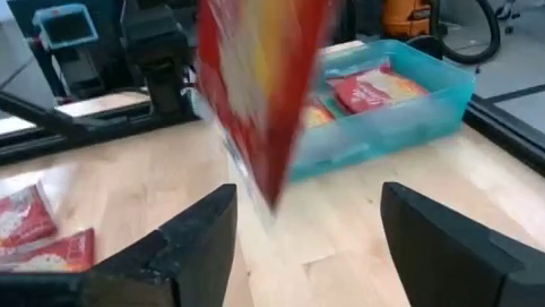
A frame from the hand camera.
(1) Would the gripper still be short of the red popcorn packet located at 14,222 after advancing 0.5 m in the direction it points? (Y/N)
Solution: N
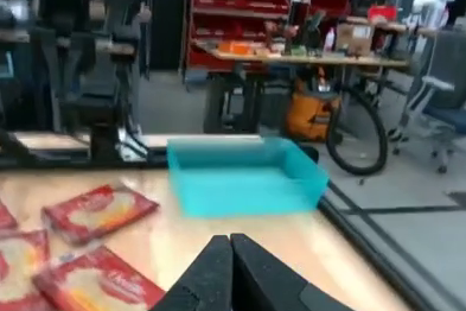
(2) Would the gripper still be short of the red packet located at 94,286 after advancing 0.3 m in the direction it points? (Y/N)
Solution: N
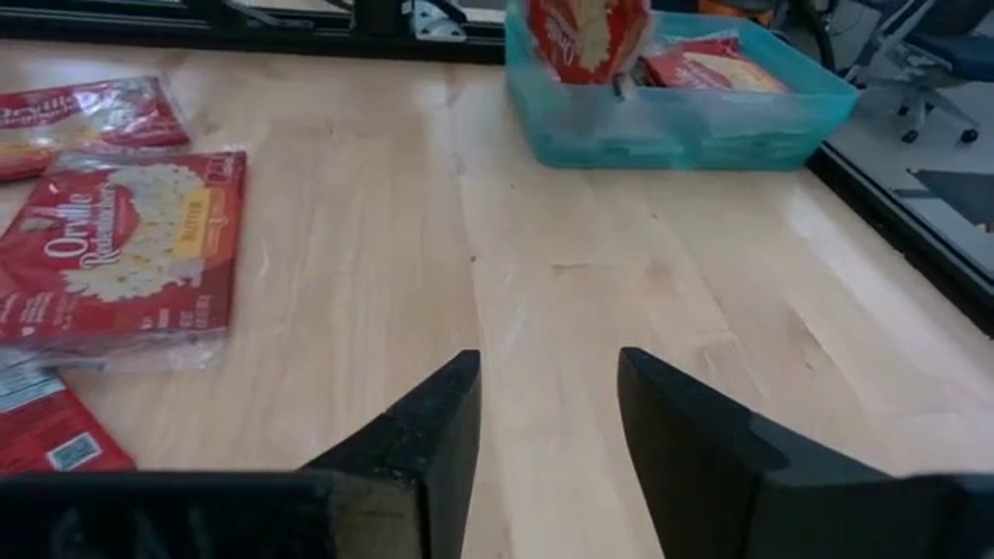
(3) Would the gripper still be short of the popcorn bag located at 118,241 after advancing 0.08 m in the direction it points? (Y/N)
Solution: Y
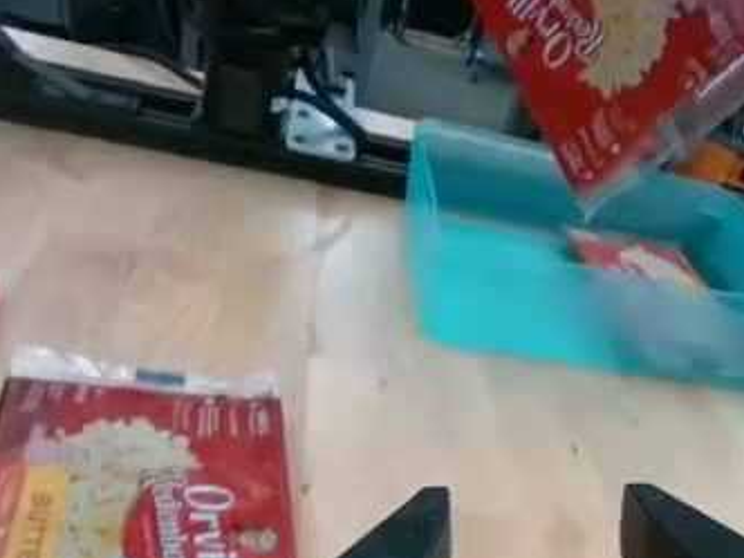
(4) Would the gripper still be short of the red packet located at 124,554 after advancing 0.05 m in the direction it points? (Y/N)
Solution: Y
